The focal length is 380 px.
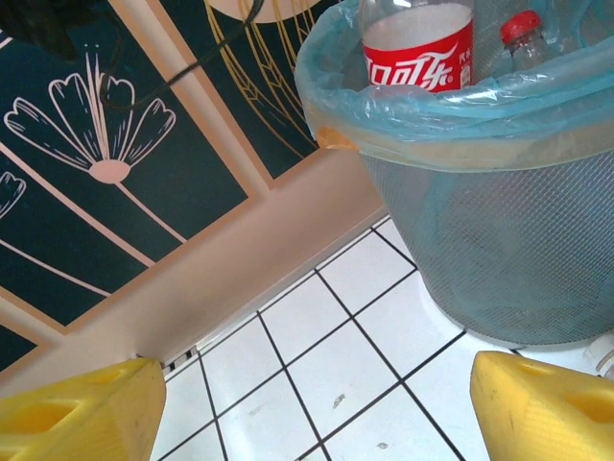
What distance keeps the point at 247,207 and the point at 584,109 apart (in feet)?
1.445

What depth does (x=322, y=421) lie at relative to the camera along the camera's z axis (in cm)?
38.6

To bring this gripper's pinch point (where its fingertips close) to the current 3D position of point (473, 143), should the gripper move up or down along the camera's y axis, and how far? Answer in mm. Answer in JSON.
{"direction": "up", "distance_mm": 75}

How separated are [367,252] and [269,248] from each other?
6.26 inches

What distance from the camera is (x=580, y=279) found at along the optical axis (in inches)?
9.79

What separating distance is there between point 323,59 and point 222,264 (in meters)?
0.364

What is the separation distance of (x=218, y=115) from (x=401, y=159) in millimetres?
328

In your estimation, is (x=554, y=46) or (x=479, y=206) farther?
(x=554, y=46)

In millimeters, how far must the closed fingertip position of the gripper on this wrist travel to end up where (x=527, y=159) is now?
143

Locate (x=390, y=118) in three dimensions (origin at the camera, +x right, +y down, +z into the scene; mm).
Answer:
(40, -55, 179)

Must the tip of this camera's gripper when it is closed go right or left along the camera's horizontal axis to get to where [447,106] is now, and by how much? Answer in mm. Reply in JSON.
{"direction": "right", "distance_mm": 58}

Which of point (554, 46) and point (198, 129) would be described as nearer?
point (554, 46)

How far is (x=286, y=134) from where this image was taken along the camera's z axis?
1.686 ft

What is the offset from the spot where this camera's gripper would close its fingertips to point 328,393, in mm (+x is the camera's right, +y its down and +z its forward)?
(21, 135, 311)

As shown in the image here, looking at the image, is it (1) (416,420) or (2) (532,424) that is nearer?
(2) (532,424)

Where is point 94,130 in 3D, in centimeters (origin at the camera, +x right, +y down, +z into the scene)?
(-23.6, -11.6, 41.8)

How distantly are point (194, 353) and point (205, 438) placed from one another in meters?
0.139

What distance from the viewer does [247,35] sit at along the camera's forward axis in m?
0.435

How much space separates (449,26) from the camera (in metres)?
0.200

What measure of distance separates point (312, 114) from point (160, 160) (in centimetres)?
29.9

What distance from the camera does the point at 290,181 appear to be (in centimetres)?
54.9

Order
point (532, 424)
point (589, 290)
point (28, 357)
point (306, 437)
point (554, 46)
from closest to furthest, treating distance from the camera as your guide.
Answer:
point (532, 424) < point (589, 290) < point (554, 46) < point (306, 437) < point (28, 357)

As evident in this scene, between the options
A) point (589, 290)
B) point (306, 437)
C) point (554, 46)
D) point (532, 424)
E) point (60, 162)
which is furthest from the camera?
point (60, 162)

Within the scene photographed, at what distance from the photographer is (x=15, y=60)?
363 millimetres

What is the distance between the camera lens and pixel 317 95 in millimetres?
220

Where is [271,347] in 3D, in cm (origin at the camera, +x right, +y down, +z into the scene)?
(-4.4, 14.3, 48.0)

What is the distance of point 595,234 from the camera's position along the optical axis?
8.42 inches
